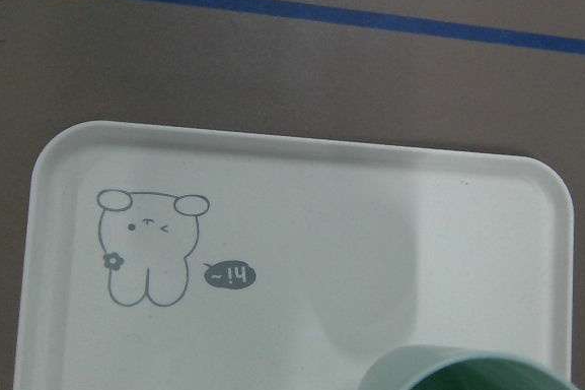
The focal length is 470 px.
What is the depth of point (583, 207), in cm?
30.1
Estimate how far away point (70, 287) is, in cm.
25.1
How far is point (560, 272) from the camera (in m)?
0.293
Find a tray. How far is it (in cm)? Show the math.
Location: (221, 280)
Endpoints: (23, 282), (570, 292)
Apparent span = √((570 - 23)² + (292 - 282)²) = 547 px
True span ≈ 31.7 cm
Depth = focal length · true span / apparent span = 470 · 31.7 / 547 = 27.2 cm
